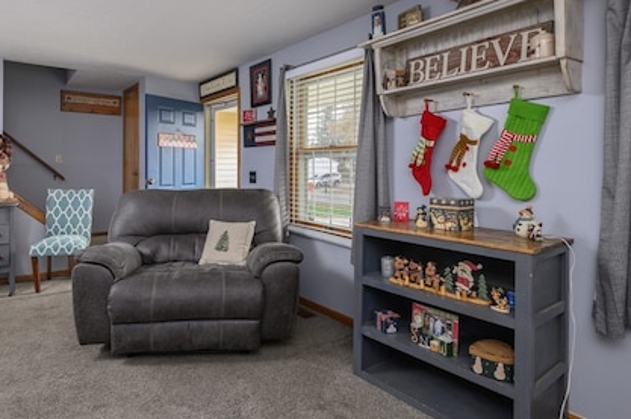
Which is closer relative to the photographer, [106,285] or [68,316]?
[106,285]

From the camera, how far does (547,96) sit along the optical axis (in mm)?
2052

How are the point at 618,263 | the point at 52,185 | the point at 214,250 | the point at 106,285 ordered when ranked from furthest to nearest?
the point at 52,185, the point at 214,250, the point at 106,285, the point at 618,263

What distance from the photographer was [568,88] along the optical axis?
194 cm

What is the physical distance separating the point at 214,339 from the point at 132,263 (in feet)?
2.31

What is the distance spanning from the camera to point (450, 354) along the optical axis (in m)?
2.14

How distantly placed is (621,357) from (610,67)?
4.02 ft

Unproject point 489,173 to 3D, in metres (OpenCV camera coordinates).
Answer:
(0.90, -0.21, 2.26)

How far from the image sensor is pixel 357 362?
2388 mm

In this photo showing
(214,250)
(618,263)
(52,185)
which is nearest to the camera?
(618,263)

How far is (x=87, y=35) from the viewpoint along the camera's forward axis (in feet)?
9.56

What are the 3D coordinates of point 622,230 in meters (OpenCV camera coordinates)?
(1.21, 0.07, 1.82)

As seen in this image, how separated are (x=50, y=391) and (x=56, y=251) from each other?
77.4 inches

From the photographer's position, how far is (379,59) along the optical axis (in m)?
2.53

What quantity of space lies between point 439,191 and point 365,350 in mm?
1027

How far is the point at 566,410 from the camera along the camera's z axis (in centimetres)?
211

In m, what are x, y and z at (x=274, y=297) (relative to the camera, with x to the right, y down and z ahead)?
(-0.27, 0.52, 2.48)

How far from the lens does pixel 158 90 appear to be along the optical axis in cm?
437

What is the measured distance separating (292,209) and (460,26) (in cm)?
200

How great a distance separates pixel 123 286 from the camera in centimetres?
224

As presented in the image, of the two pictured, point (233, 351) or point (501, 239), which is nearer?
point (501, 239)

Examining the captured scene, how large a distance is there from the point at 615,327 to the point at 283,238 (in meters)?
2.01

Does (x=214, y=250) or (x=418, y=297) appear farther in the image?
(x=214, y=250)
